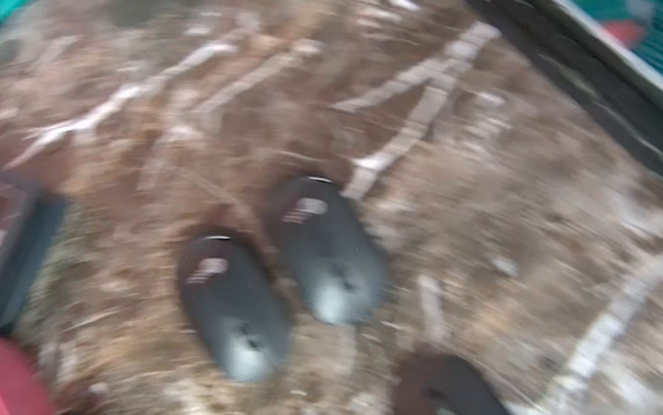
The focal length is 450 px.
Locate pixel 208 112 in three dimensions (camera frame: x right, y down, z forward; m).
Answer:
(-0.097, -0.068, 0.343)

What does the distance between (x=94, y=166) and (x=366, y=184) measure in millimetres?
212

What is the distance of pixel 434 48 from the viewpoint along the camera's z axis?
341 millimetres

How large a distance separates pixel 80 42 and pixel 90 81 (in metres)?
0.041

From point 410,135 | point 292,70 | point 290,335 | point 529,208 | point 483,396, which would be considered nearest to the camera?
point 483,396

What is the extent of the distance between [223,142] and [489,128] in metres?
0.186

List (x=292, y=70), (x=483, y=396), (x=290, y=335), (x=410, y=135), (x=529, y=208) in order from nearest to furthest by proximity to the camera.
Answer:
1. (x=483, y=396)
2. (x=290, y=335)
3. (x=529, y=208)
4. (x=410, y=135)
5. (x=292, y=70)

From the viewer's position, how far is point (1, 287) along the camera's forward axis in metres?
0.287

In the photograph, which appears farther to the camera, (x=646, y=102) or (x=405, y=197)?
(x=646, y=102)

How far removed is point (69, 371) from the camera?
294 mm

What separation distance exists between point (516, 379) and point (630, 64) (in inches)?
8.82

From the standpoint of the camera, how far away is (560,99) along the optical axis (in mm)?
320

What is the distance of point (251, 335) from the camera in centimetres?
26.6

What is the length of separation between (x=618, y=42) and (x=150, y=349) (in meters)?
0.402

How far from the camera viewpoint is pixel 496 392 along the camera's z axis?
0.272 m

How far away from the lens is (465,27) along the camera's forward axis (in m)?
0.343

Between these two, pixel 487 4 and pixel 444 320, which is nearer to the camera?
pixel 444 320

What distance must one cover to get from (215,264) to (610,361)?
230 millimetres

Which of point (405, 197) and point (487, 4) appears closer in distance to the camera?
point (405, 197)

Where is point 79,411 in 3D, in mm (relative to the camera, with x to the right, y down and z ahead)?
(-173, 130, 286)

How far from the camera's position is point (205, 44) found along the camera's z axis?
1.187 ft

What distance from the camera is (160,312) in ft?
0.986

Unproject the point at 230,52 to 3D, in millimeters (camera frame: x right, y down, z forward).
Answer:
(-83, -115, 358)
